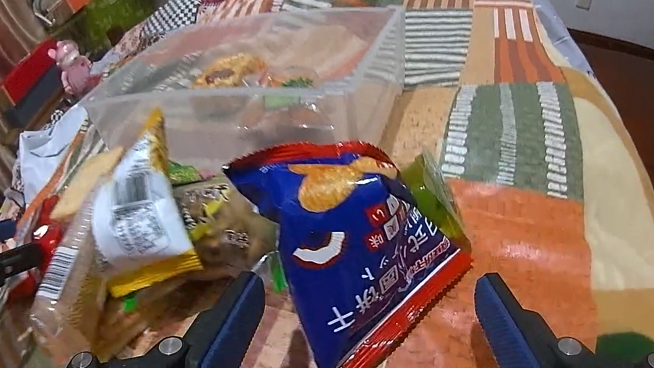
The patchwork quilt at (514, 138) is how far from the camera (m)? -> 0.213 metres
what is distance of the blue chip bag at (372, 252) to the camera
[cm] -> 12.5 centimetres
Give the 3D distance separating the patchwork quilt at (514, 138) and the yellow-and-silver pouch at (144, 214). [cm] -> 22.2 centimetres
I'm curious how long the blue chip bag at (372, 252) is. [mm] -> 95 millimetres
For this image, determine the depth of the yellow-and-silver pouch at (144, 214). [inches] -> 4.9 inches
